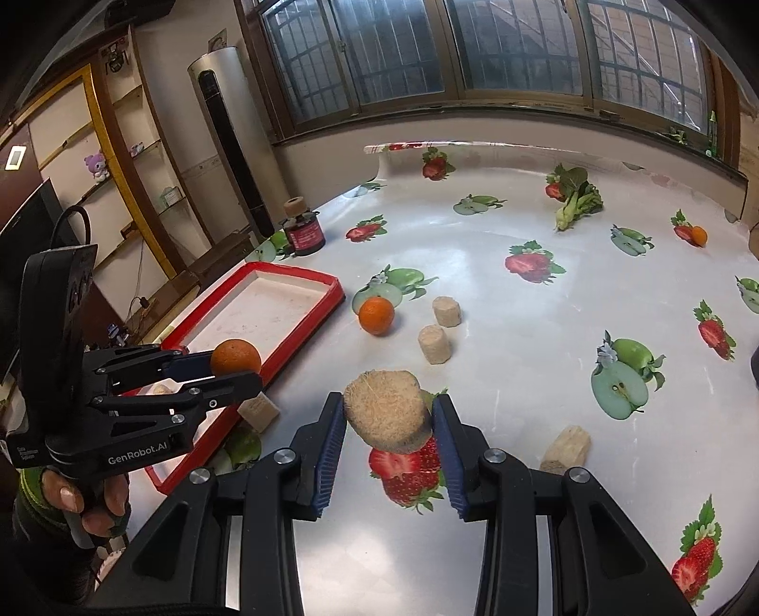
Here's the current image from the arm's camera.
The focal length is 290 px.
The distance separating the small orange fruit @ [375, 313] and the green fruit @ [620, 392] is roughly 23.4 centimeters.
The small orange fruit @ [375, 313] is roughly 3.3 centimeters across.
